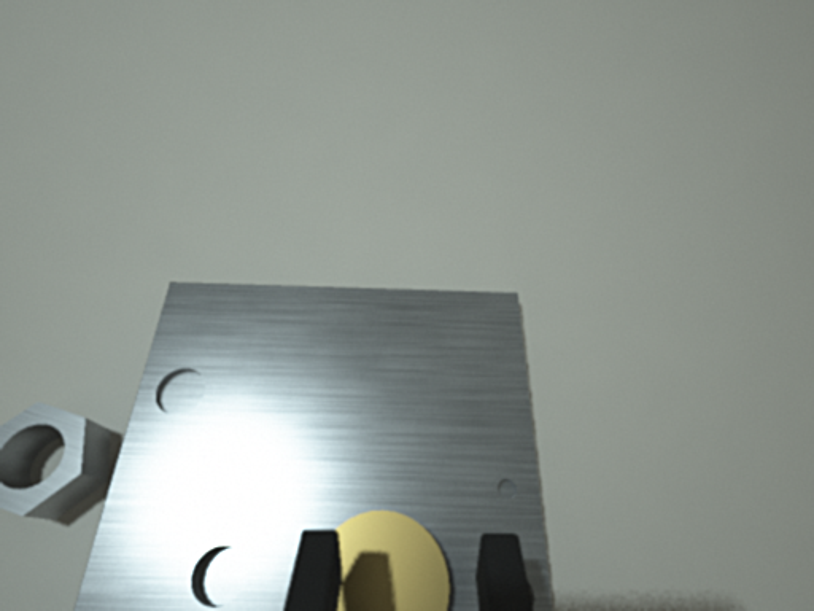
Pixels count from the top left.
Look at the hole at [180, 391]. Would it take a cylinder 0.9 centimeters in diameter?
Yes

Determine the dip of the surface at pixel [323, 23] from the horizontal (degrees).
0°

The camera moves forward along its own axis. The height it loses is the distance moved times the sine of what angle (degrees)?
62°

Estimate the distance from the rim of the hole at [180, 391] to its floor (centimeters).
0.3 centimeters

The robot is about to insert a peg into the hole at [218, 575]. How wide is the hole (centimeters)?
1.7 centimeters

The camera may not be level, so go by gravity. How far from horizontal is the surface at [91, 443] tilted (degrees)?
89°

